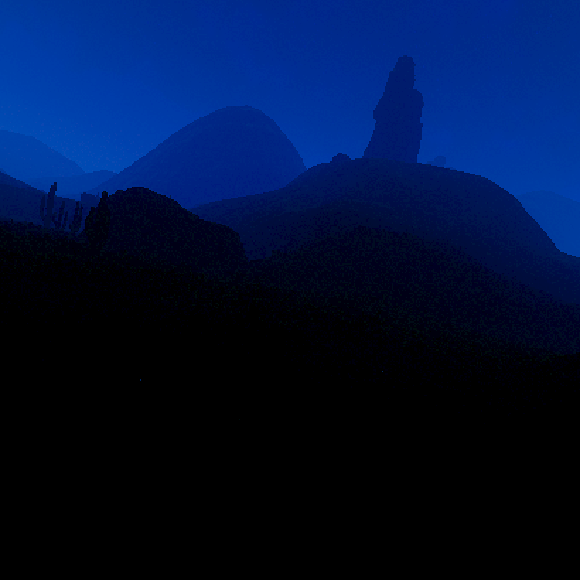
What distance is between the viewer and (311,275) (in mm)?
30755

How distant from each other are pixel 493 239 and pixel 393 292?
117 feet

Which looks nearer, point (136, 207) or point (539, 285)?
point (136, 207)

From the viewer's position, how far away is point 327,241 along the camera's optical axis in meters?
38.1

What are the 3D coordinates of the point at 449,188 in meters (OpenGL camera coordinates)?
(24.82, 15.84, -71.51)

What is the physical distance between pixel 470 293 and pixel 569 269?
3186cm

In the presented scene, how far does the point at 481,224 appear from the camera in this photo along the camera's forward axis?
62503 mm

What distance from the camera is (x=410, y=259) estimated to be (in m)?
36.1

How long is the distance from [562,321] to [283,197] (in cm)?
4687

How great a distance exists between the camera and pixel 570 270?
5721cm

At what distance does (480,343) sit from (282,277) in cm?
1353

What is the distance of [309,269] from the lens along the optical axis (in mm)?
31249

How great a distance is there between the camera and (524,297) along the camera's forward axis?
3789 cm

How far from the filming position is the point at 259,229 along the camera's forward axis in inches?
2192

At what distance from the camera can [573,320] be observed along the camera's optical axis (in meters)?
37.0

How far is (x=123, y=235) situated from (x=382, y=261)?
61.6 feet

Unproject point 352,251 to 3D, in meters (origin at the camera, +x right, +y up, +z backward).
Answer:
(4.83, 3.02, -35.15)

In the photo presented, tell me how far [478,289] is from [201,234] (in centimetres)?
2119

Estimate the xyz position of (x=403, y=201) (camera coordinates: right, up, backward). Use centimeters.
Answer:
(1567, 1223, -6297)

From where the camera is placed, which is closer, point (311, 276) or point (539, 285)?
point (311, 276)
